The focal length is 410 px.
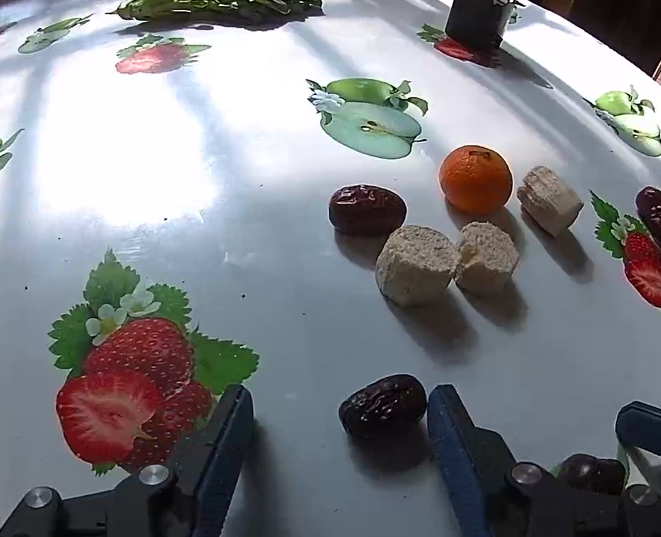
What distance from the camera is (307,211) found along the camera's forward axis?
0.581 ft

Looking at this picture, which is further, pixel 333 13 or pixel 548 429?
pixel 333 13

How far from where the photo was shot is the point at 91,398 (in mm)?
118

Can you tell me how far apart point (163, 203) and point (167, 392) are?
88 millimetres

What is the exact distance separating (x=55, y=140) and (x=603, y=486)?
1.007ft

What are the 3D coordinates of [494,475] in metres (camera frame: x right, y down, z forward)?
(0.034, 0.043, 0.073)

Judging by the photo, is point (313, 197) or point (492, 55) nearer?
point (313, 197)

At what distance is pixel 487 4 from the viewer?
297 mm

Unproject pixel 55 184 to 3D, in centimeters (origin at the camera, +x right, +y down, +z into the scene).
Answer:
(-14.1, -4.4, 17.4)

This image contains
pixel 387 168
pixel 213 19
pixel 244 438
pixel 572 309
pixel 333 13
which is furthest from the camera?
pixel 333 13

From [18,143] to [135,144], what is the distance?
92mm

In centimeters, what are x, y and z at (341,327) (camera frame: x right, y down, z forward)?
(0.4, 2.1, 14.6)

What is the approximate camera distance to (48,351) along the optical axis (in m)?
0.125

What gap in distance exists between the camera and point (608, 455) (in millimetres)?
122

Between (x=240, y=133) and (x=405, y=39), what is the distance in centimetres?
20.5

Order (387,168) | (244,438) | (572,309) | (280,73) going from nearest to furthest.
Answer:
(244,438), (572,309), (387,168), (280,73)

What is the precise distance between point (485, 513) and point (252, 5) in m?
0.373

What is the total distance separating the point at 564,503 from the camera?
59mm

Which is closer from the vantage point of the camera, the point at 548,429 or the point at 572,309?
the point at 548,429

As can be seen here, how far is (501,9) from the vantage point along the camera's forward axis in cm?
29.8

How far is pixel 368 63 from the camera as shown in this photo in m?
0.276

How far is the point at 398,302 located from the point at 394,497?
7.1 centimetres

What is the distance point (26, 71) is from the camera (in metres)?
0.255
